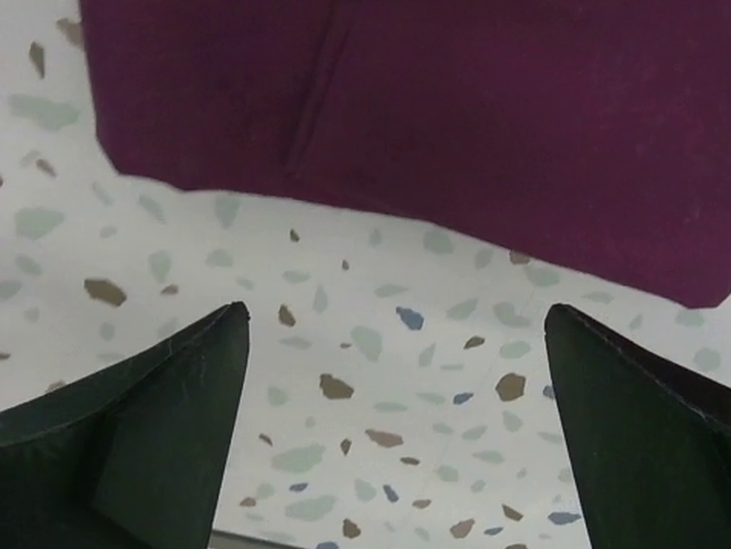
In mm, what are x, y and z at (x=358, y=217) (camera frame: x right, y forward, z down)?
(-3, 246, -23)

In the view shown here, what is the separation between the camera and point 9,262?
27.4cm

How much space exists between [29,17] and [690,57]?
22.1 centimetres

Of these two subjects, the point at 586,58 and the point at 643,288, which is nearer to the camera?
the point at 586,58

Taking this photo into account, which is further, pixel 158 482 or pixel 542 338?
pixel 542 338

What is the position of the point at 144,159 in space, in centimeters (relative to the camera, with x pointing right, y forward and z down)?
(-6.9, 19.0, -3.6)

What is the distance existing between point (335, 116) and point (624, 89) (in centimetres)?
9.1

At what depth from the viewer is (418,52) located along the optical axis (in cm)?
17.9

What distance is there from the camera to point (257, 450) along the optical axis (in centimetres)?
33.4

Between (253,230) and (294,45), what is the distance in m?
0.093

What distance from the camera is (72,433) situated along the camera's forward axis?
7.5cm

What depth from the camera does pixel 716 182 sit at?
19.4cm

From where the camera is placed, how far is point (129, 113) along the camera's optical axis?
7.25 inches

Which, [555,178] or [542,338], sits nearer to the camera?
[555,178]

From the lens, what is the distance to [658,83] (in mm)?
180

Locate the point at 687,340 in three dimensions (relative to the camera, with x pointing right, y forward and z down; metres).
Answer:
(0.147, 0.267, 0.030)

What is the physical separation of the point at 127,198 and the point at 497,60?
15.8 cm

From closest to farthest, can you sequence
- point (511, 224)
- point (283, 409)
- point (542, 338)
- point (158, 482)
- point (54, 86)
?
point (158, 482), point (511, 224), point (54, 86), point (542, 338), point (283, 409)

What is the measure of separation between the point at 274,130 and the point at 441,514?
26.1cm

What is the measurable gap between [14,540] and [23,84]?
209 mm

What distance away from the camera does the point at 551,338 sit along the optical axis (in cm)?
14.5

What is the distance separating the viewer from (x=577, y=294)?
25.9cm

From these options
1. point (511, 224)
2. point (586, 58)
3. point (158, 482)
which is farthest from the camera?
point (511, 224)
